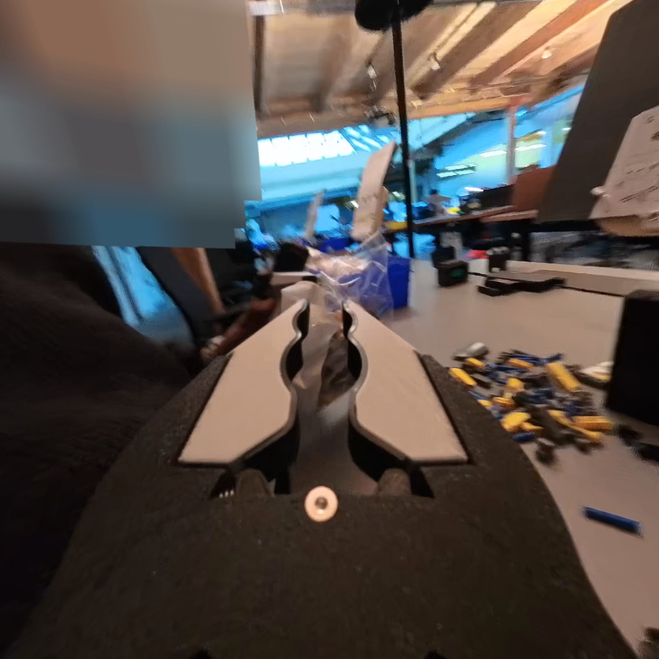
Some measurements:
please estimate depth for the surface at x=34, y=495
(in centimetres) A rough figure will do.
13 centimetres from the camera.
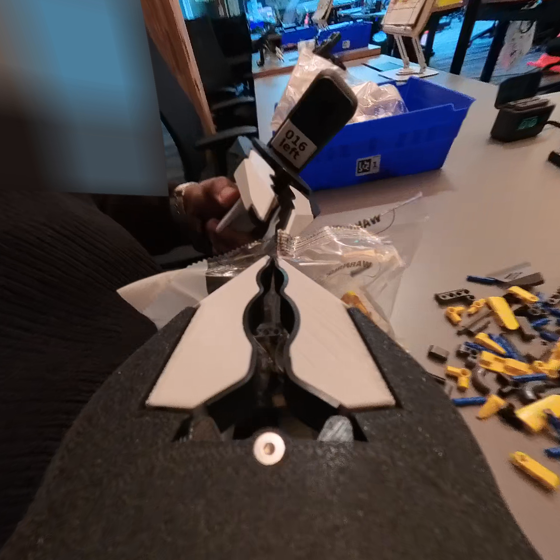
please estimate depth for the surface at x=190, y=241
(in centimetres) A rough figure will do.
33 centimetres from the camera.
